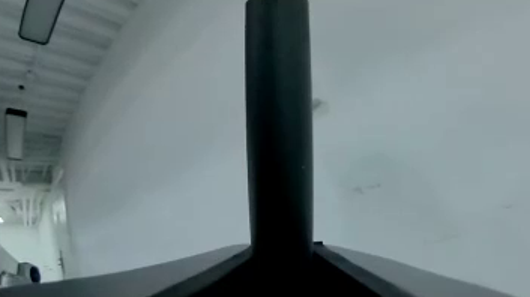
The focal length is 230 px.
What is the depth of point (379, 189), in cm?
45.6
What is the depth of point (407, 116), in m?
0.449
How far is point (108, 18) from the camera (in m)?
1.277
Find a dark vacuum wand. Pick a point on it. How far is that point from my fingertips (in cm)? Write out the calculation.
Where the fingertips would meet: pixel (276, 230), depth ≈ 10.7 cm
Dark vacuum wand: pixel (278, 18), depth ≈ 8.5 cm
Ahead = object depth − fingertip depth = 8.5 − 10.7 = -2.2 cm
Right of the fingertips ≈ 0.2 cm
Down from the fingertips ≈ -9.5 cm
Total distance = √(ahead² + right² + down²) = √((-2.2)² + 0.2² + (-9.5)²) = 9.8 cm
